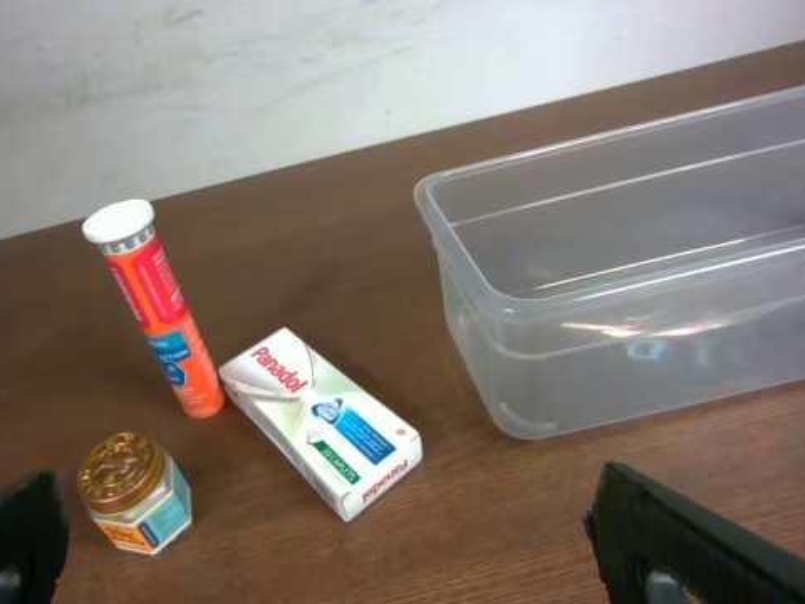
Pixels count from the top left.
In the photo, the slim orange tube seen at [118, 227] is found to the left of the gripper.
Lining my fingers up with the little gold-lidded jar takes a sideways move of 9 cm left.
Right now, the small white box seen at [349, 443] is 18 cm from the gripper tips.
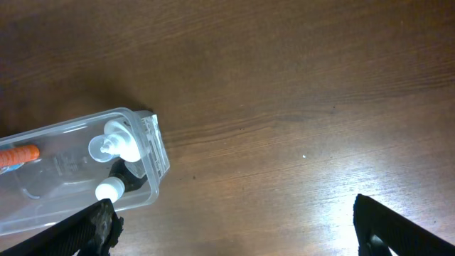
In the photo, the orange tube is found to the left of the gripper.
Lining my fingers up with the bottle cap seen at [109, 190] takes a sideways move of 15 cm left.
